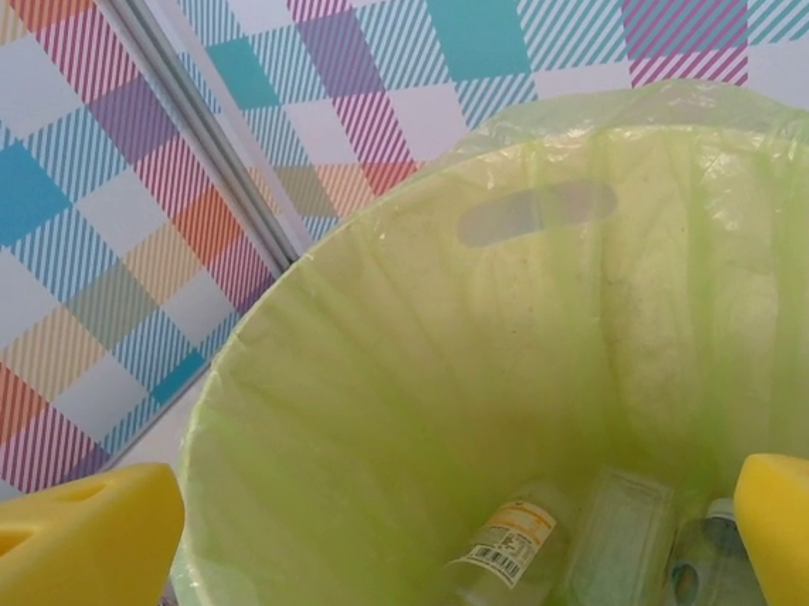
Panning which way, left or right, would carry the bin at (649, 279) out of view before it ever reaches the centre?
left

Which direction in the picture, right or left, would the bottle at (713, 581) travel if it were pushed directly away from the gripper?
right

